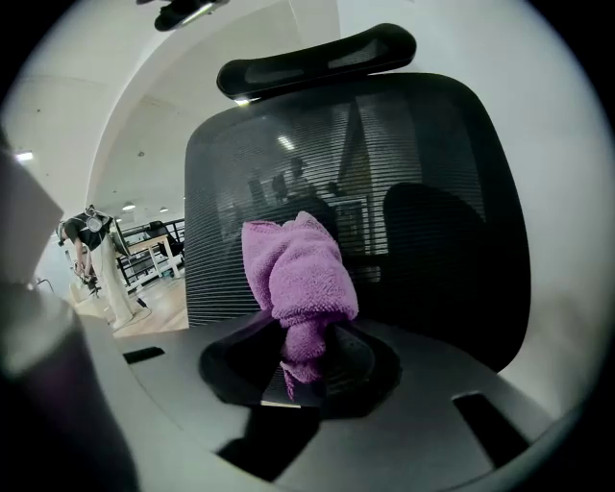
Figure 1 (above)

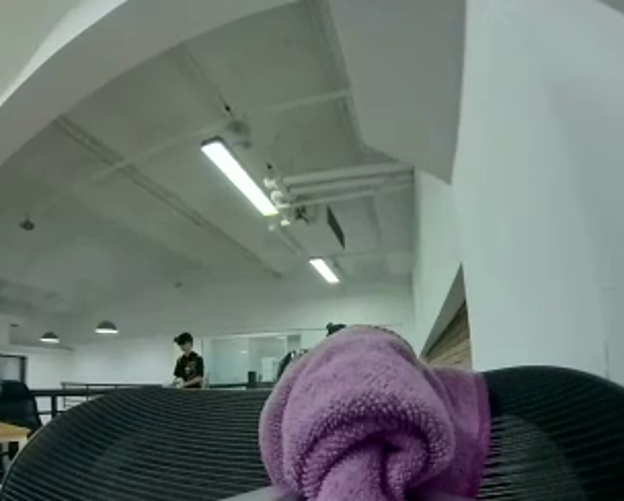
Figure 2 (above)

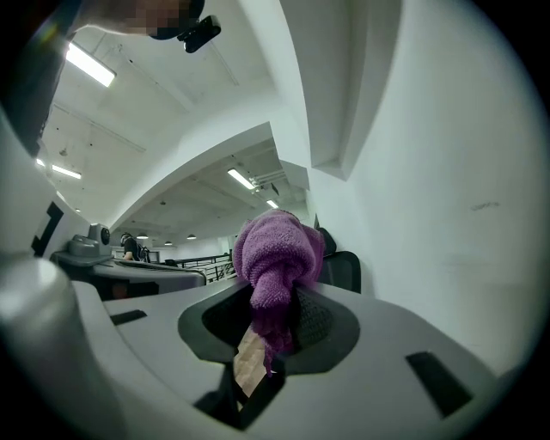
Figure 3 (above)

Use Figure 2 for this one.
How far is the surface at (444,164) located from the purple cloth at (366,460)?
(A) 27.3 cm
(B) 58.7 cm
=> (B)
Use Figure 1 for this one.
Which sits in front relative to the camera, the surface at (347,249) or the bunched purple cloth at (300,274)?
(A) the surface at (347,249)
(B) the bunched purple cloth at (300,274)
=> (B)
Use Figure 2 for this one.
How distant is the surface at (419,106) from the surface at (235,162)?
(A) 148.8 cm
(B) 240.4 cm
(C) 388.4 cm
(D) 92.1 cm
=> (B)
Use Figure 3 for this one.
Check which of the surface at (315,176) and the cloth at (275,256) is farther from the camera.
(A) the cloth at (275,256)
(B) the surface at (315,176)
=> (B)
